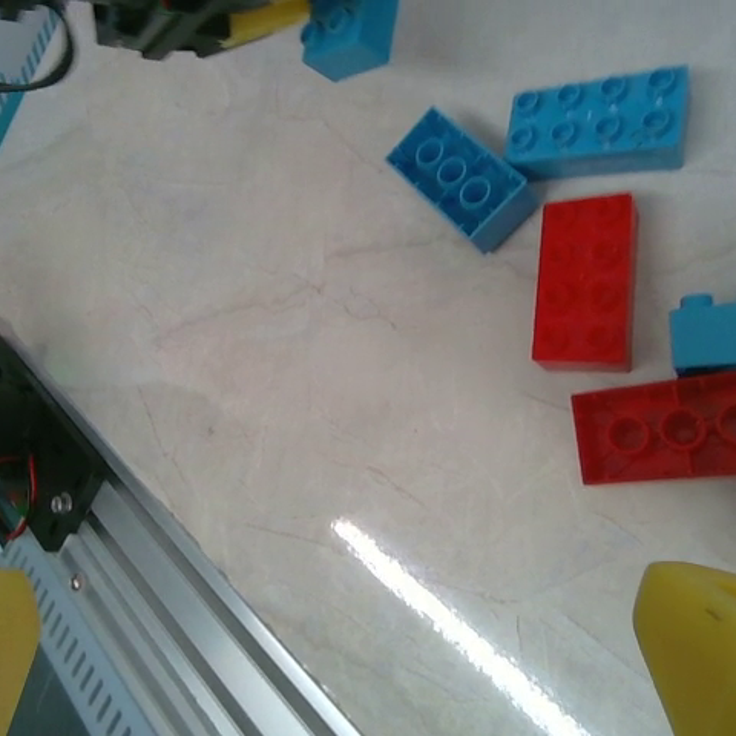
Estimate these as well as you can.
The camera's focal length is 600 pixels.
I'm about to grab the small red studded plastic block at 584,290. How wide is it? Give it in centimeters. Just the number. 3.3
How long is the small red studded plastic block at 584,290, measured along its longest visible side? Give it in centimeters. Just the number. 6.5
